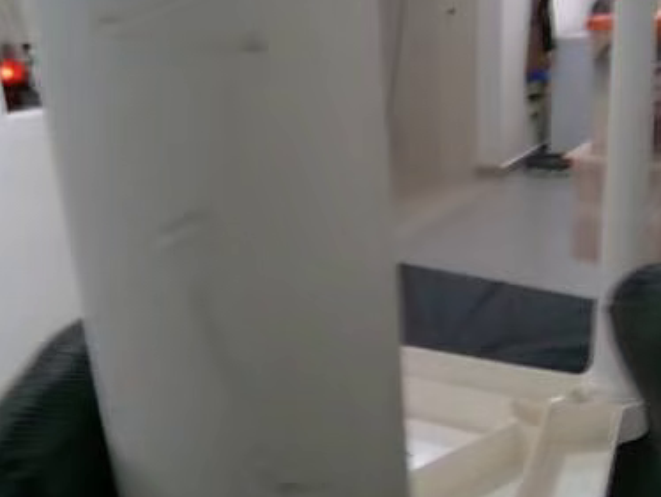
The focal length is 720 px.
the point at [386, 469] distance to camera	6.9 cm
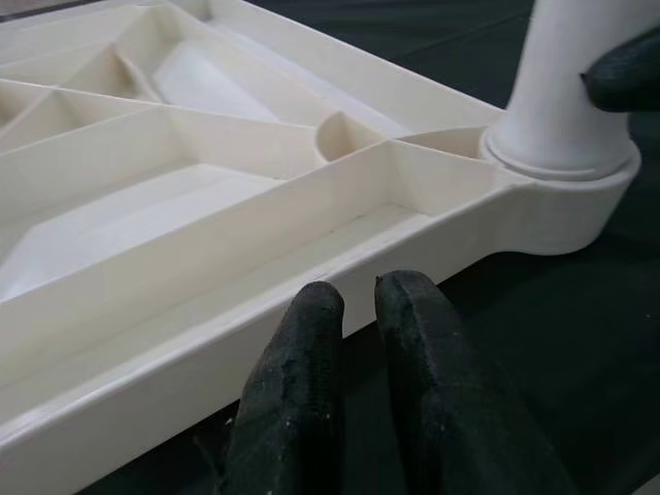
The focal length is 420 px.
the point at [512, 145] distance to camera	16.3 cm
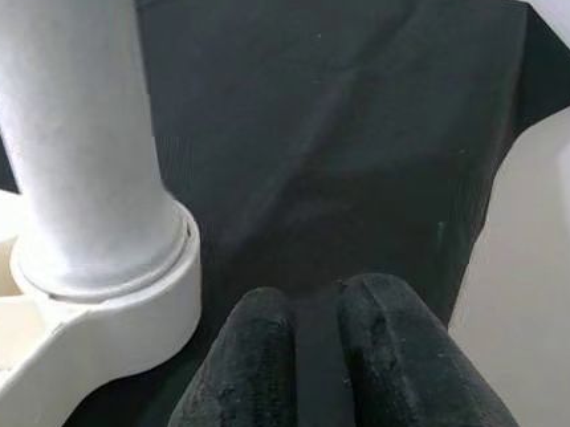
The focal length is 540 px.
the point at [286, 212] distance to camera	28.6 cm
